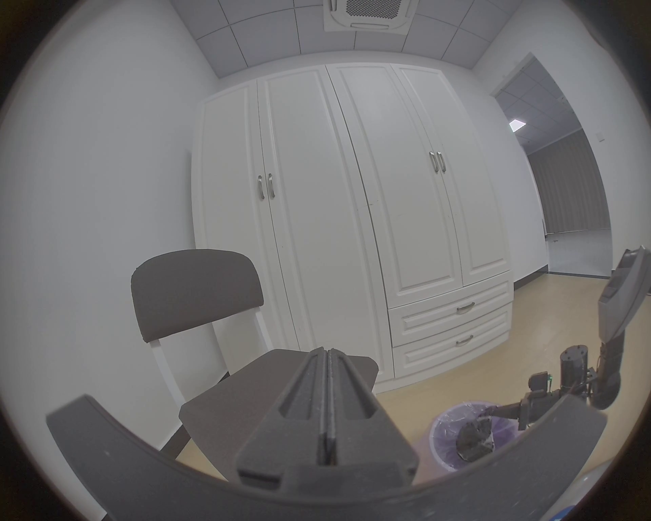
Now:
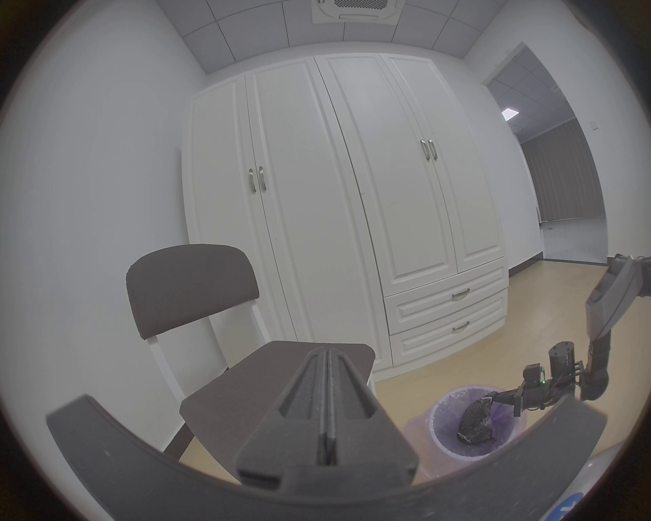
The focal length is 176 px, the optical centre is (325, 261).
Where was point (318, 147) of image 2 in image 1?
[328, 156]
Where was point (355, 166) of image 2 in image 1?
[364, 176]
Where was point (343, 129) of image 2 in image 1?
[353, 139]
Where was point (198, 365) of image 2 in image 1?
[198, 368]
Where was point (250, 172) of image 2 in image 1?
[259, 179]
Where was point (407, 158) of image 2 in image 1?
[416, 170]
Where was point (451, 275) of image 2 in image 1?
[457, 288]
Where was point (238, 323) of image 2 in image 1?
[240, 329]
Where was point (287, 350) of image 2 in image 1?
[289, 360]
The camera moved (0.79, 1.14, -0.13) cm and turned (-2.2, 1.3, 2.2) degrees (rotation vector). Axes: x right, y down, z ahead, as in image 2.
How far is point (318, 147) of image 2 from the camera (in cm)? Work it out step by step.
Same point in image 1: (328, 156)
Lens distortion: too large to triangulate
Estimated depth ≈ 67.2 cm
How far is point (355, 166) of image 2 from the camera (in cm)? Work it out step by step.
Same point in image 1: (364, 176)
Lens distortion: too large to triangulate
Estimated depth ≈ 67.9 cm
